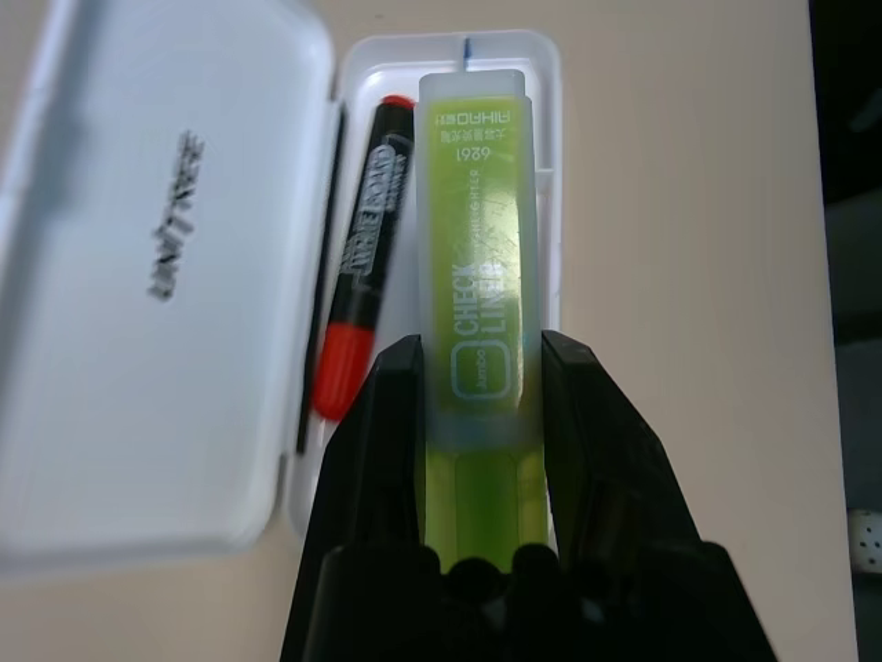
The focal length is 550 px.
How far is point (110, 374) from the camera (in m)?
0.14
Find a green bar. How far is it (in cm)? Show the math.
Position in the image: (472, 250)
Endpoints: (423, 321), (539, 319)
Size in the image = √((539 - 423)² + (321 - 319)²) = 116 px
Real size ≈ 2.4 cm
Depth = focal length × real size / size in the image = 550 × 2.4 / 116 = 11.4 cm
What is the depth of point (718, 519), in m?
0.17
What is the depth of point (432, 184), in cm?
11.6
